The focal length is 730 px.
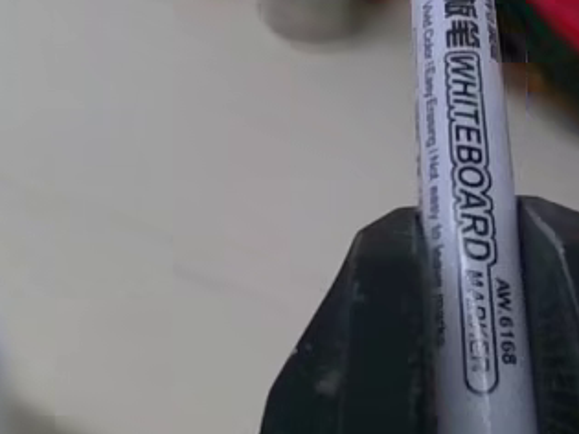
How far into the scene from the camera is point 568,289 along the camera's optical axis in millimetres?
70

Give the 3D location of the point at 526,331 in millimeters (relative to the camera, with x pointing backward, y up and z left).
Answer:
(-82, -13, -27)

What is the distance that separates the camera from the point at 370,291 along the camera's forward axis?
0.074 meters

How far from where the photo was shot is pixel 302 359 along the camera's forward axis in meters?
0.071

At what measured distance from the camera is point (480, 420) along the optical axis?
7.8cm

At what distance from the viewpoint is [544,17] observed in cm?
36.9

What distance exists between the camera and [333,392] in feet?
0.213

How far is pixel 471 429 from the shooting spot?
78 mm

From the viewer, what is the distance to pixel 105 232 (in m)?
0.330

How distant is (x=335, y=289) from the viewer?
7.8cm
